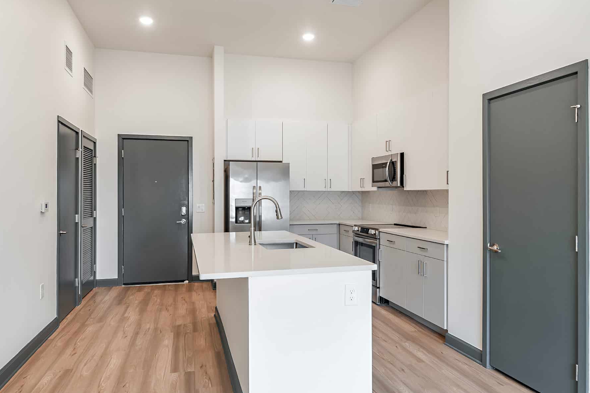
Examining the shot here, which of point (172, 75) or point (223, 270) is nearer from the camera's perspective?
point (223, 270)

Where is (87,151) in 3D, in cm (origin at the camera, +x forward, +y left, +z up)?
(487, 255, 56)

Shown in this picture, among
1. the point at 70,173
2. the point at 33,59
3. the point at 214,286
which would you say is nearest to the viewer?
the point at 33,59

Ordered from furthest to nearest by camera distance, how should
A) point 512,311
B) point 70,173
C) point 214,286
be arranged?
point 214,286, point 70,173, point 512,311

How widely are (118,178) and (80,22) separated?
6.33 feet

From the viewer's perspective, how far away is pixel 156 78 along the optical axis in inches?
216

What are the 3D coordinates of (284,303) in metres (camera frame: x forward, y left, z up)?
(2.08, 0.05, -0.56)

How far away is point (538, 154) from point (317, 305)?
64.2 inches

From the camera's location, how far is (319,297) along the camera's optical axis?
2139mm

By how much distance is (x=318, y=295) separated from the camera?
7.01 ft

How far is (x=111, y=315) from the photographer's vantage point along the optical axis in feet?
13.3

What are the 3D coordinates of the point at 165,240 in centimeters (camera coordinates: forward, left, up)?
(549, 179, -61)

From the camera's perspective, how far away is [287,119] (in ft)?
18.7

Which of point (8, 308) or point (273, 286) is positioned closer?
point (273, 286)

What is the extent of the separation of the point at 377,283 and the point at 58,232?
325 cm

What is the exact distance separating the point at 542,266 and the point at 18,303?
11.5 feet

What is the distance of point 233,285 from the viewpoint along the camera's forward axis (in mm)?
2637

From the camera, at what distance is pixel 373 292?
14.7 feet

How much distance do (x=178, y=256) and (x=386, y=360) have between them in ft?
11.5

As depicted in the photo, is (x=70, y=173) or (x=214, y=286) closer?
(x=70, y=173)

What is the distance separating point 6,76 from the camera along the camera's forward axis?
2.64 m

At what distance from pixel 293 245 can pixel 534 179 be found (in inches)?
68.1

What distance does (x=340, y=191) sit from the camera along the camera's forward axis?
588cm
